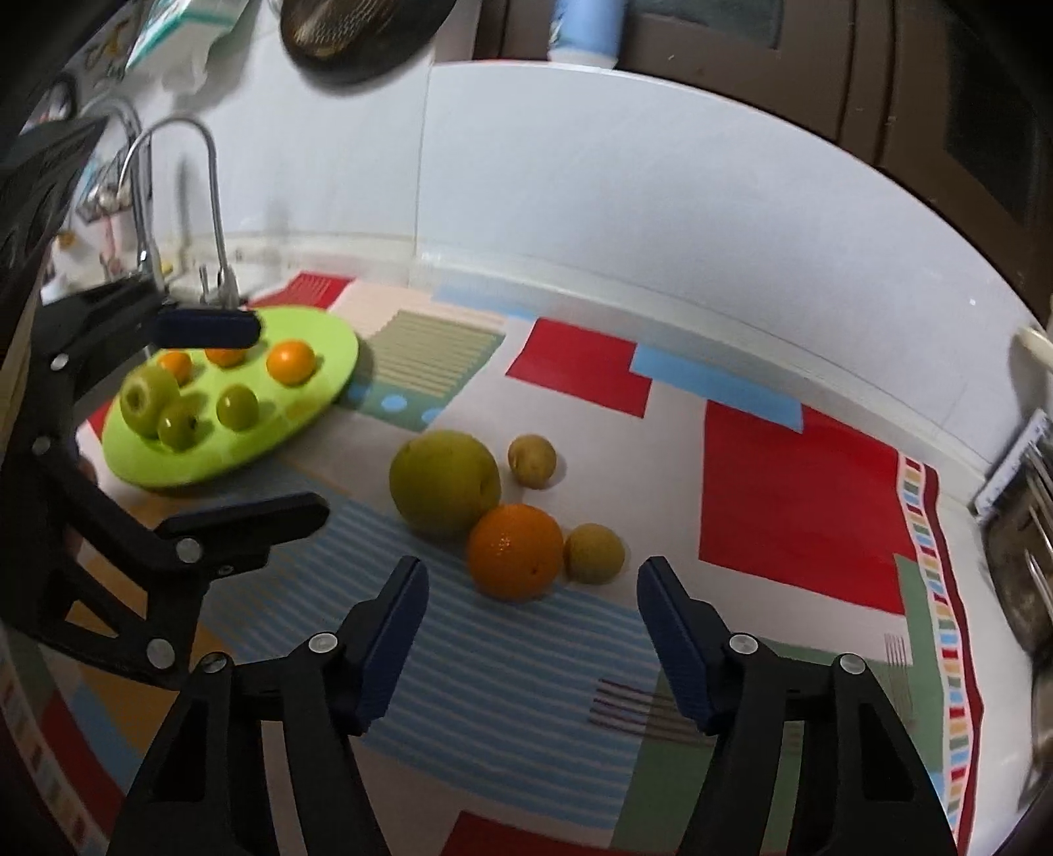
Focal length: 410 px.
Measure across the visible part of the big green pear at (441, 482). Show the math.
Physical size: about 4.9 cm
Opposite edges: (405, 522), (480, 442)
Size in pixels = sqrt((480 - 405)^2 + (522 - 442)^2) = 110 px
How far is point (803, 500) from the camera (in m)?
0.24
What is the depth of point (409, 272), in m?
0.37
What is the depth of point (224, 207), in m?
0.38
